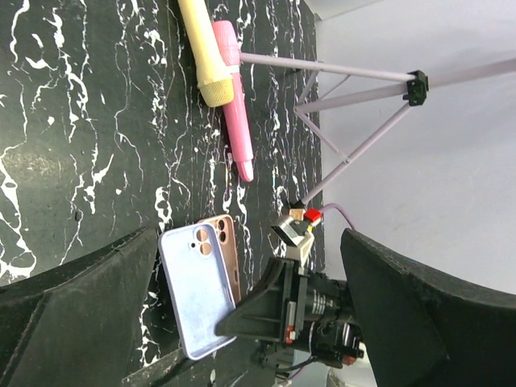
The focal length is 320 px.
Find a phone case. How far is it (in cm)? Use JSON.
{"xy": [192, 260], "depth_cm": 38.7}
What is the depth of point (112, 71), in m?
0.329
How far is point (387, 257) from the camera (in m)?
0.104
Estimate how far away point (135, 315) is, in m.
0.122
